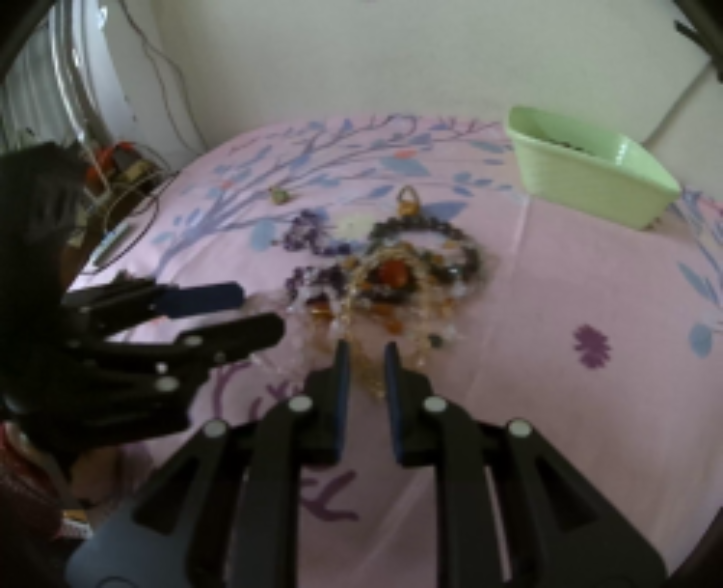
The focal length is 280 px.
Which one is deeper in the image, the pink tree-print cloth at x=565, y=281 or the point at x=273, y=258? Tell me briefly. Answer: the point at x=273, y=258
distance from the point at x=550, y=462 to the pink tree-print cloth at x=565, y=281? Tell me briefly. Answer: I'd say 12.3 centimetres.
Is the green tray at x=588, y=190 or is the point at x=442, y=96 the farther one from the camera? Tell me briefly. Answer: The point at x=442, y=96, it's more distant.
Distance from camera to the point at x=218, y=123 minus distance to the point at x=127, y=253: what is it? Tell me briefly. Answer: Around 24.0 centimetres deeper.
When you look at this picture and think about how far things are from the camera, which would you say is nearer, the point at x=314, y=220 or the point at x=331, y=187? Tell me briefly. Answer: Closer: the point at x=314, y=220
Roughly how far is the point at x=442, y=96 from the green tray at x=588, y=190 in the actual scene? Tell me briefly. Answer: Estimated: 25.2 centimetres.
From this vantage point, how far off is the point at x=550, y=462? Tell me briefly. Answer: The depth is 4.9 centimetres.
